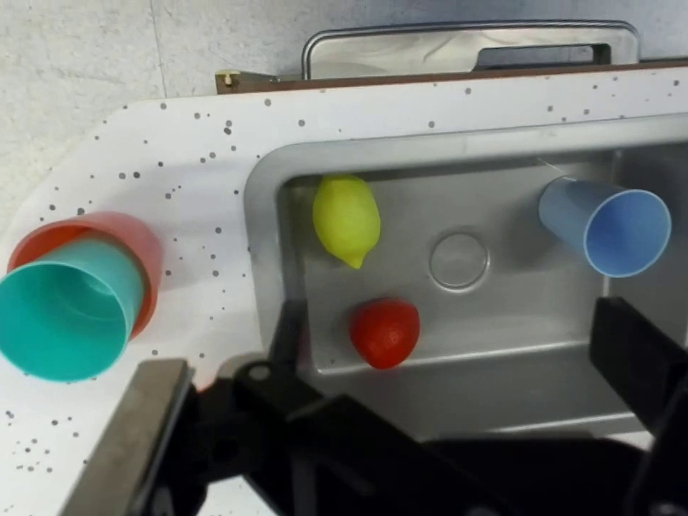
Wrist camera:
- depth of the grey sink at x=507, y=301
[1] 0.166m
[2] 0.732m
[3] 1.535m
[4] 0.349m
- 4
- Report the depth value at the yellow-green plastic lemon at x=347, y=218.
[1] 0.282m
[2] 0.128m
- 1
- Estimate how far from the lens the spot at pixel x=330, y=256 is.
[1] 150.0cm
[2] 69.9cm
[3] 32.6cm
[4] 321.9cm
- 3
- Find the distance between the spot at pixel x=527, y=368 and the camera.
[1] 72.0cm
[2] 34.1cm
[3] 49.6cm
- 2
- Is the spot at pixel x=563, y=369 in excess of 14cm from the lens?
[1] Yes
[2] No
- 1
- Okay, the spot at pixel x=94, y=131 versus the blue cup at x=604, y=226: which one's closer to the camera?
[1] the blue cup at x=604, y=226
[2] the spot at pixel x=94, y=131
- 2
